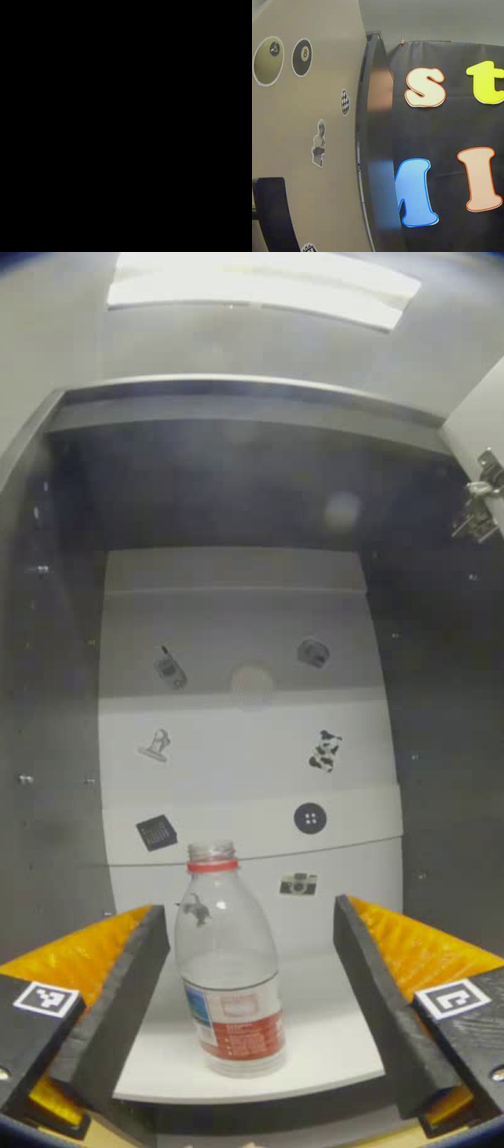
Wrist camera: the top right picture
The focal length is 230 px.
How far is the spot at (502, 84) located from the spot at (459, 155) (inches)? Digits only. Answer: 18.0
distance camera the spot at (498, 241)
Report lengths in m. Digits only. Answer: 0.661
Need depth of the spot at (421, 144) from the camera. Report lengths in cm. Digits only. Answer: 84.5
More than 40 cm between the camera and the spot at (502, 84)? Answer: yes
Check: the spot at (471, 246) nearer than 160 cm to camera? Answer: yes
